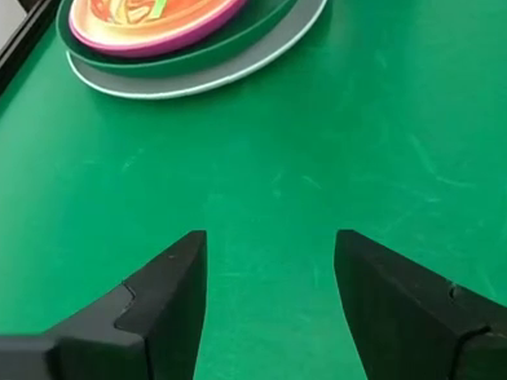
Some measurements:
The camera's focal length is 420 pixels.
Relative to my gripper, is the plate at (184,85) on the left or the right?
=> Left
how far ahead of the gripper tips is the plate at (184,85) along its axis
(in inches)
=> 9.7 in
